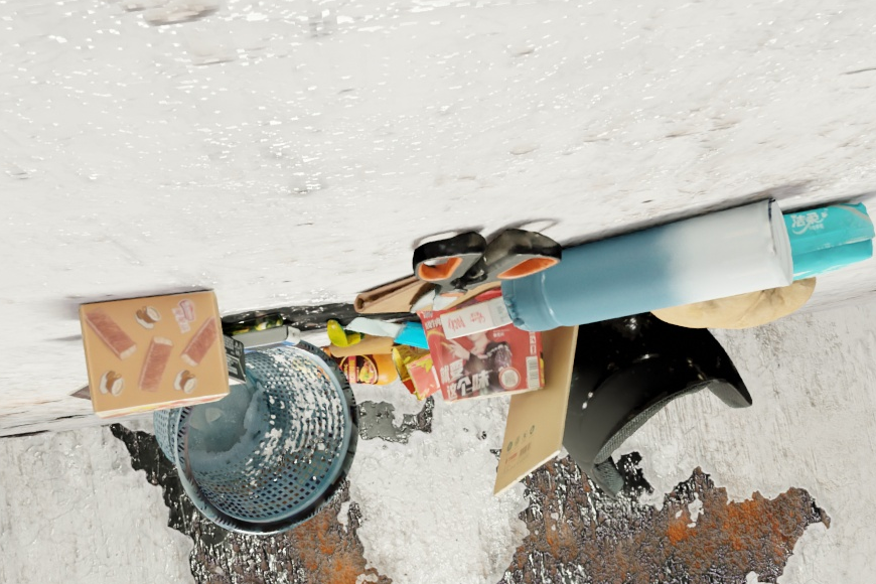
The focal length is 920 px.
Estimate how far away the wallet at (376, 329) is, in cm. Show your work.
Opposite edges: (341, 334), (425, 334)
True size ≈ 10.9 cm
Size in pixels = 425 − 341 = 84 px
Distance = focal length × true size / size in pixels = 920 × 10.9 / 84 = 119.4 cm
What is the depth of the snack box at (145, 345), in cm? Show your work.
Opposite edges: (85, 365), (225, 347)
True size ≈ 10.5 cm
Size in pixels = √((225 − 85)² + (365 − 347)²) = 141 px
Distance = focal length × true size / size in pixels = 920 × 10.5 / 141 = 68.5 cm
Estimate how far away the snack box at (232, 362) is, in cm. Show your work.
Opposite edges: (71, 394), (245, 378)
True size ≈ 16.0 cm
Size in pixels = √((245 − 71)² + (394 − 378)²) = 175 px
Distance = focal length × true size / size in pixels = 920 × 16.0 / 175 = 84.1 cm
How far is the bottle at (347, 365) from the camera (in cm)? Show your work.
Opposite edges: (298, 347), (392, 357)
True size ≈ 13.5 cm
Size in pixels = √((392 − 298)² + (357 − 347)²) = 95 px
Distance = focal length × true size / size in pixels = 920 × 13.5 / 95 = 130.7 cm
